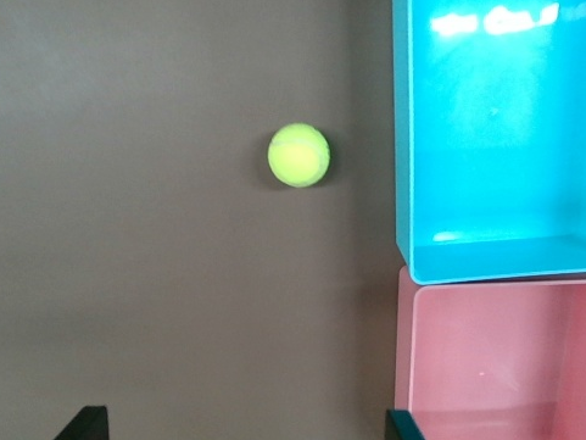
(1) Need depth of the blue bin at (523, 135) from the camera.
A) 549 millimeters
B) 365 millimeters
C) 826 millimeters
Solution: A
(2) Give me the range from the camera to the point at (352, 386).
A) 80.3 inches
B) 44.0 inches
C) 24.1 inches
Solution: C
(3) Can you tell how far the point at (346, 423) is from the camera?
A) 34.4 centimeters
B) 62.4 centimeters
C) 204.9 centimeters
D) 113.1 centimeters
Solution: B
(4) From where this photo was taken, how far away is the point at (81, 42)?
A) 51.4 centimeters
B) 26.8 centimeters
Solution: A
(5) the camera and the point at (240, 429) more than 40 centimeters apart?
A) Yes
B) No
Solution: A
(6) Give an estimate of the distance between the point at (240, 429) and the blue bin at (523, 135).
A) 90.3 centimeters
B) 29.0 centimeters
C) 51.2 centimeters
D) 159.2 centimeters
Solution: C
